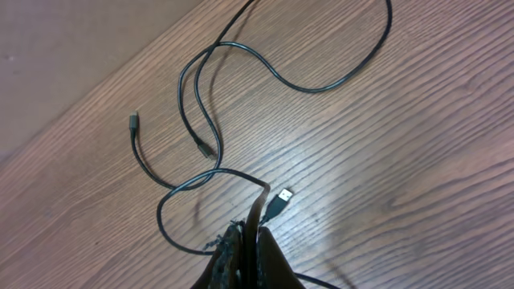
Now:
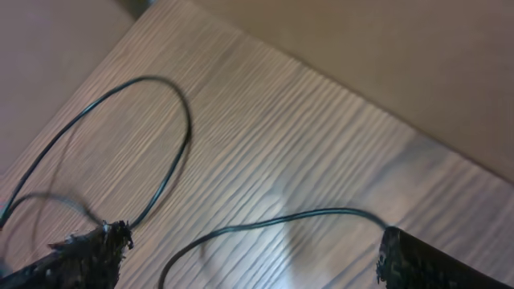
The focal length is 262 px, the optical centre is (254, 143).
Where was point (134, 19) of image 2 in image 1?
out of view
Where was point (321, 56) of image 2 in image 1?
out of view
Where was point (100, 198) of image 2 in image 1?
[283, 63]
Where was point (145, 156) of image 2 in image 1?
[338, 33]
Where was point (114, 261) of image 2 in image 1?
on the gripper
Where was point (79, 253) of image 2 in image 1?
on the gripper
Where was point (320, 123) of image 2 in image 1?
out of view
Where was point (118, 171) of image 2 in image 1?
[307, 41]
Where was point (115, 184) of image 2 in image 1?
[303, 51]
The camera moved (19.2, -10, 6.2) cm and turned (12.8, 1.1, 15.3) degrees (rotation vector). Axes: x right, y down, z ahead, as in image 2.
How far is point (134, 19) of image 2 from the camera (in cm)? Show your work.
Match in image 1: out of view, so can't triangulate
Estimated depth: about 37.0 cm
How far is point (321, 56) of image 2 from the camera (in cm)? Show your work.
Match in image 1: out of view, so can't triangulate
Estimated depth: about 23.3 cm
